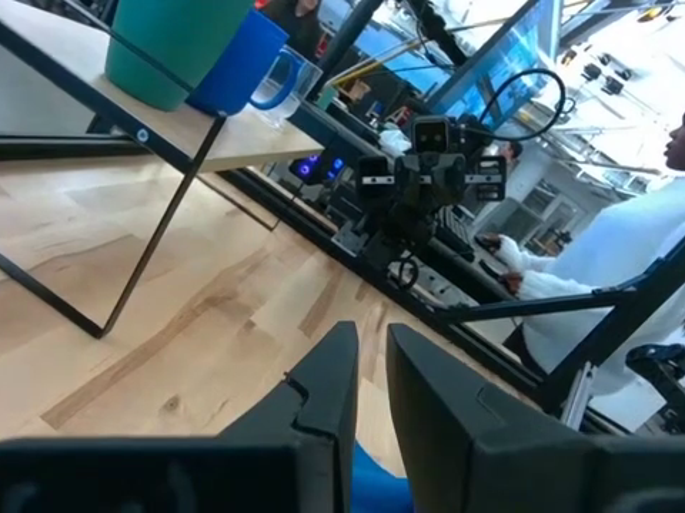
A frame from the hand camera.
Query: When you look at this picture and think about how far things are from the camera, which would you say is nearer, pixel column 226, row 141 or pixel column 387, row 442?
Result: That's pixel column 226, row 141.
Query: What's the length of the vector from pixel column 677, row 90 to pixel column 22, row 268?
Result: Roughly 184.8 inches.
Query: What's the range from the camera to pixel column 677, row 90?
Result: 147.9 inches from the camera.
Query: how much farther is pixel column 22, row 268 compared to pixel column 408, row 406
Result: Close to 10.0 inches.
Query: Say the depth of pixel column 124, row 40.
Result: Looks like 10.9 inches.
